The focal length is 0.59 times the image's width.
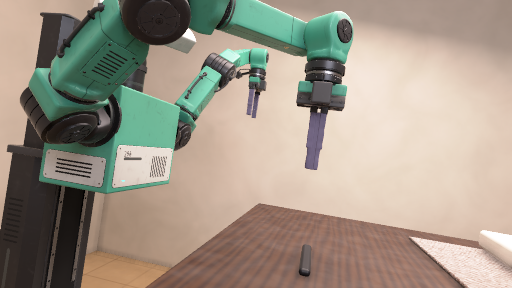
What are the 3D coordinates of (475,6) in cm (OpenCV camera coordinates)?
(136.9, -85.8, 191.1)

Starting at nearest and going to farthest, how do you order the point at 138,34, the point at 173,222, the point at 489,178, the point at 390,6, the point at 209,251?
the point at 138,34 → the point at 209,251 → the point at 489,178 → the point at 390,6 → the point at 173,222

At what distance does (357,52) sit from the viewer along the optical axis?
2041 mm

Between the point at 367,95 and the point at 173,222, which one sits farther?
the point at 173,222

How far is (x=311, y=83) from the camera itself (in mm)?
522

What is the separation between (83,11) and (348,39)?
2.01 m

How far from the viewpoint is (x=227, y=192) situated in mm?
2177

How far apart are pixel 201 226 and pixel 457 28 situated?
213.8 cm

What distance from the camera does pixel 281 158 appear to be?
2110 millimetres

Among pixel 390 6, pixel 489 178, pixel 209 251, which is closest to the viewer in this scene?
pixel 209 251

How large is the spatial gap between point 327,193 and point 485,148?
984 millimetres

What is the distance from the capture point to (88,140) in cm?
55.3

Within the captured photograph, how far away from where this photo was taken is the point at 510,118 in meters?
1.84

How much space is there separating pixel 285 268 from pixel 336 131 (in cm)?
166.0

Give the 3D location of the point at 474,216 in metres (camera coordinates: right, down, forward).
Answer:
(1.325, 0.440, 1.858)

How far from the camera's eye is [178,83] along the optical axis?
2.29 metres

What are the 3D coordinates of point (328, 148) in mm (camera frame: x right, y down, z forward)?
(485, 30, 2050)

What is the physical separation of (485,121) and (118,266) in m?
2.58

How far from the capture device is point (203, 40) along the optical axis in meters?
2.27

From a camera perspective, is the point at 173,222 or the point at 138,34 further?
the point at 173,222

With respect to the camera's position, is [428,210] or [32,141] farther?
[428,210]

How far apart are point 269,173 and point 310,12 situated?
3.769 ft

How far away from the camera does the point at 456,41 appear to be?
1923 mm
